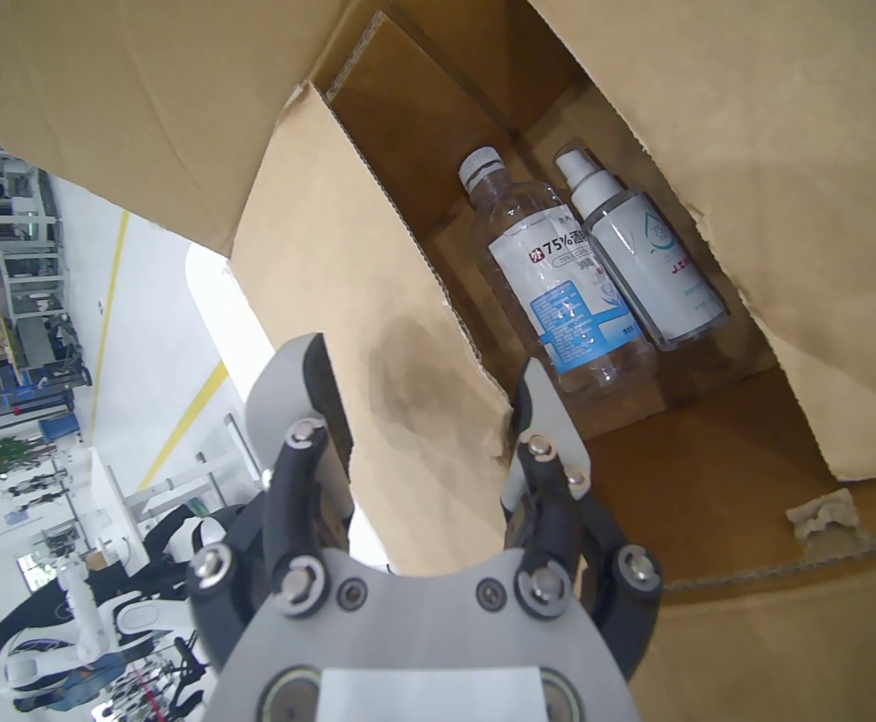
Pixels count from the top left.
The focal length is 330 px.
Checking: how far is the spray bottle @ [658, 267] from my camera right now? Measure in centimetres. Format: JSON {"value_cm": 17.8}
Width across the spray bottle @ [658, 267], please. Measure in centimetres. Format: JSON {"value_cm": 4.2}
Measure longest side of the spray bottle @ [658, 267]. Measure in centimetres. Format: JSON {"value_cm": 13.8}
